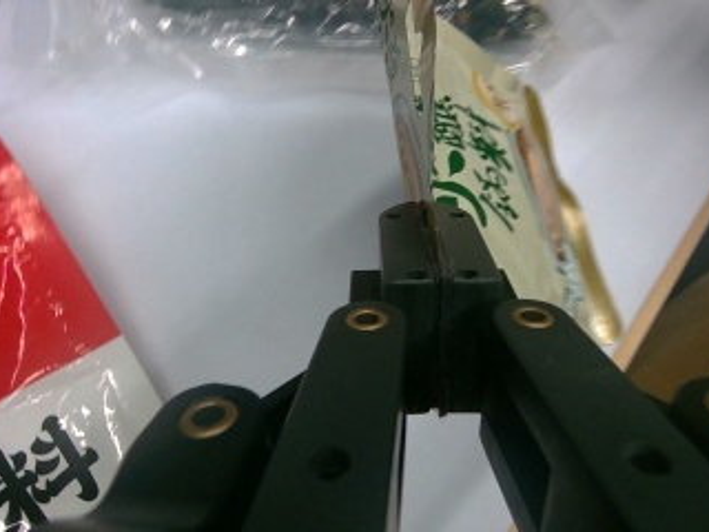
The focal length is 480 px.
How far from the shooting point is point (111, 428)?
145mm

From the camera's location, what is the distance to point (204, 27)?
19.6cm

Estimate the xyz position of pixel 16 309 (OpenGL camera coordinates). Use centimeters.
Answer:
(-9.9, -1.3, -14.8)

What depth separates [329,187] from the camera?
0.197 m

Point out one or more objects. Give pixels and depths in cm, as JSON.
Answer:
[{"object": "packet", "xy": [470, 176], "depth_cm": 15.9}]

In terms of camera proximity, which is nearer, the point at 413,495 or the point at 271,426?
the point at 271,426

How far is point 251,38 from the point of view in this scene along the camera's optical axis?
0.651 feet

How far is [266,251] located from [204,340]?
3.9 cm

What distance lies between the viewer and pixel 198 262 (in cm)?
17.5

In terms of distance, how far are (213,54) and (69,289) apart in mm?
106

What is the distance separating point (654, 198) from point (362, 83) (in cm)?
15.9

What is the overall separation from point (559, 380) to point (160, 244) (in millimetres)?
150

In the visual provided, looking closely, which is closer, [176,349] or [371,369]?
[371,369]

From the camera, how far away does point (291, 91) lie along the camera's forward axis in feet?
0.687

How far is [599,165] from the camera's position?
9.22 inches

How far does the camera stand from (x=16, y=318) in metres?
0.148

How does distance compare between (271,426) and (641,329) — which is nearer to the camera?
(271,426)

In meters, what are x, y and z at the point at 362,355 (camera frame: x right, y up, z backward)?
(0.001, -0.013, -0.071)
